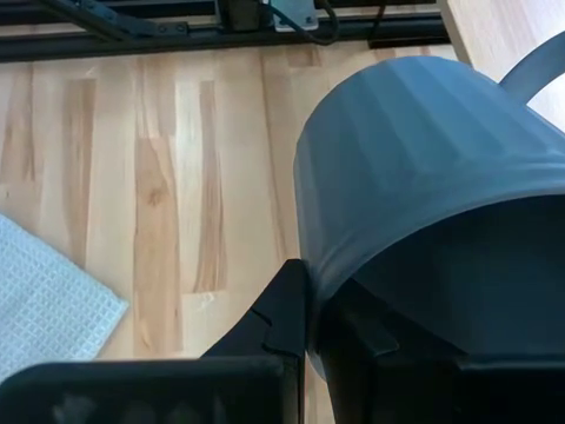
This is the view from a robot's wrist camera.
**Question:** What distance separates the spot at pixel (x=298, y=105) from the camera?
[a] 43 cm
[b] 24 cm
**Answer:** [a] 43 cm

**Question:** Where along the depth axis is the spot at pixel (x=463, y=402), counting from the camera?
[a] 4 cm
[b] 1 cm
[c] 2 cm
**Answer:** [a] 4 cm

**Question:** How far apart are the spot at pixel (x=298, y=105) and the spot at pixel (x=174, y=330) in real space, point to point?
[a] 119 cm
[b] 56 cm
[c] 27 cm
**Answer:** [c] 27 cm

